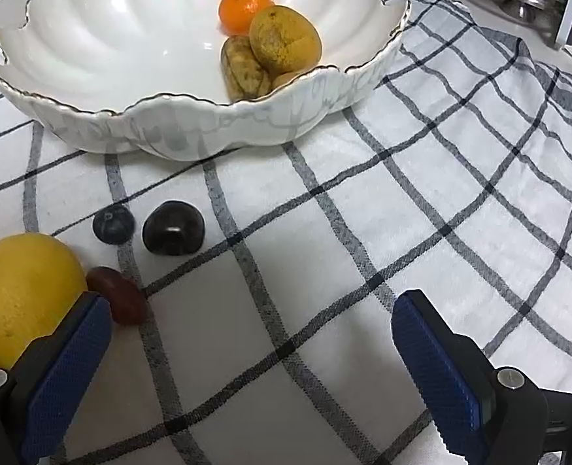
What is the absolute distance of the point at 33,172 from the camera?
0.21m

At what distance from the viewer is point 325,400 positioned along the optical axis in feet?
0.49

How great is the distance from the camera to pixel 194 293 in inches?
6.90

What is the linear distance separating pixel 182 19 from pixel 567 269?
0.36 meters

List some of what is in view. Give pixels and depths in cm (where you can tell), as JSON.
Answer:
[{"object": "white scalloped bowl", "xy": [128, 21], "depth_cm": 30.4}, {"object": "yellow citrus", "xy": [17, 299], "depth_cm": 11.3}, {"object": "cloth", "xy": [474, 191], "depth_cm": 22.3}, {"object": "small reddish fruit", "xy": [118, 303]}]

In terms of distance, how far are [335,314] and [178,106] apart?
0.11 m

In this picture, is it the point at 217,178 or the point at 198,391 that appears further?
the point at 217,178

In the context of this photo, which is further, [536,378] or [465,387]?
[536,378]

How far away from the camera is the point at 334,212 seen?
8.21 inches

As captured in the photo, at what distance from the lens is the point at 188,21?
321 mm

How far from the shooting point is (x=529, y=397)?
0.223ft

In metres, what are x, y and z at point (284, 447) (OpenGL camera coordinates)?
(0.001, -0.081, -0.137)

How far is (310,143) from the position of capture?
241 mm

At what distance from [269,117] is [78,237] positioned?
114mm

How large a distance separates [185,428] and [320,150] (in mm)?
169

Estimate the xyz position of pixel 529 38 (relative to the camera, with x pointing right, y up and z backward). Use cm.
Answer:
(31.6, 23.1, -40.0)

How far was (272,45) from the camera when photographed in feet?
0.71

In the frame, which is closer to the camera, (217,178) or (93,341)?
(93,341)
